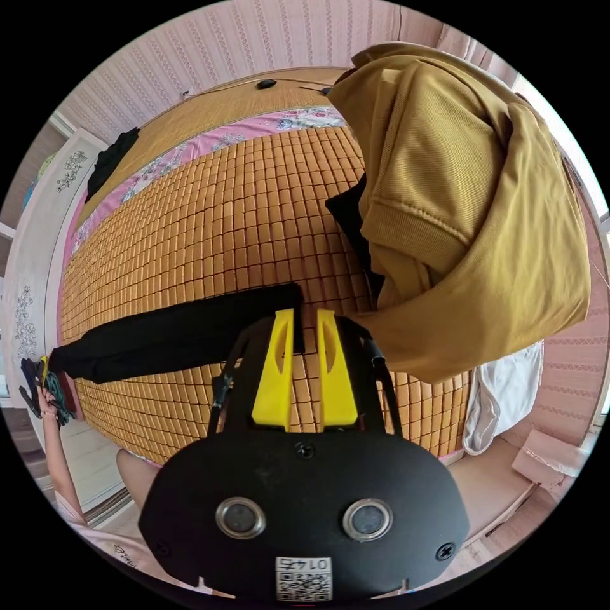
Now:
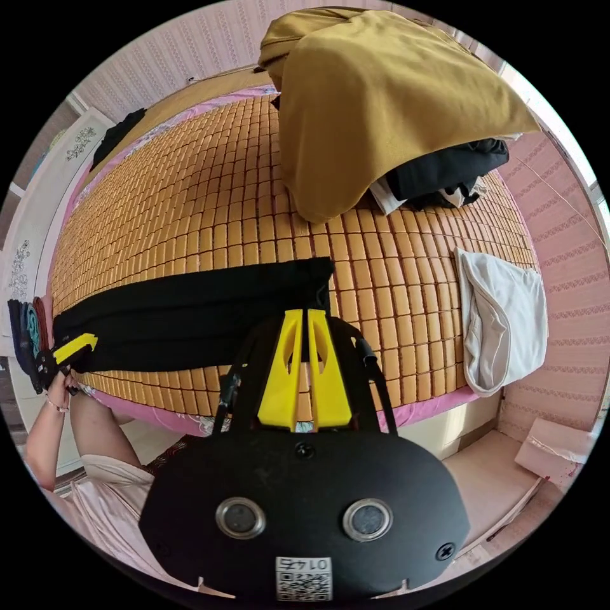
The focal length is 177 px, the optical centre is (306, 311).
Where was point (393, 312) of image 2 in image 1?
[420, 416]
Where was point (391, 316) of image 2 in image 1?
[418, 419]
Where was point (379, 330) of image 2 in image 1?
[409, 429]
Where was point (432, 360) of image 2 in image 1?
[441, 438]
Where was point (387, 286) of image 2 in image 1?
[419, 400]
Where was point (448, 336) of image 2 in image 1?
[454, 421]
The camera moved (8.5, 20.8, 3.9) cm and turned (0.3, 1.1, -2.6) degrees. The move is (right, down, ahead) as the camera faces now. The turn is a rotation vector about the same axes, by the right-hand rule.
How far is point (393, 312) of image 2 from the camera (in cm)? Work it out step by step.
In image 1: (420, 416)
Lens distortion: too large to triangulate
Estimated depth ~ 22.2 cm
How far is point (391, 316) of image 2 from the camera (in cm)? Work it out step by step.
In image 1: (418, 419)
Lens distortion: too large to triangulate
Estimated depth ~ 22.1 cm
